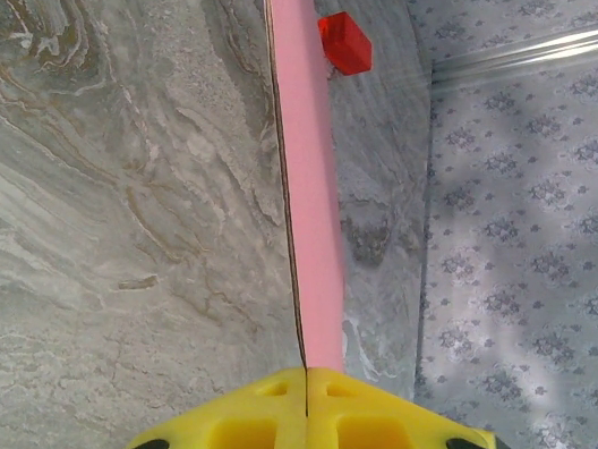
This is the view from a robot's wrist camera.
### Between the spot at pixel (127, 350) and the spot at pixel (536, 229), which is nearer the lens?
the spot at pixel (127, 350)

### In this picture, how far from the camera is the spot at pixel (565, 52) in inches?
approximately 28.3 in

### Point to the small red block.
(344, 43)

